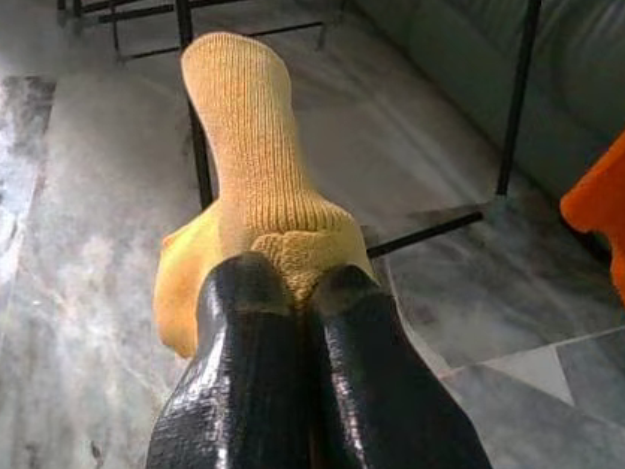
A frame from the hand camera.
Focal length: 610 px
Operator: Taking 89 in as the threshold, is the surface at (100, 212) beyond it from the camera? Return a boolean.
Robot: False
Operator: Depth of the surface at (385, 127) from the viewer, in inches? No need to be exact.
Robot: I'd say 47 in.
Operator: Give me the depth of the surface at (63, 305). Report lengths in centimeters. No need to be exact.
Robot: Maybe 83 cm.
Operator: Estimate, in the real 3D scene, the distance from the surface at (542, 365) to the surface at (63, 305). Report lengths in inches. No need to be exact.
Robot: About 27 in, straight-line.
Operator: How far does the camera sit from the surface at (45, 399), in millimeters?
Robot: 744 mm or so.
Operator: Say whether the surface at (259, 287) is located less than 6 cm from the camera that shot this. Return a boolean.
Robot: False
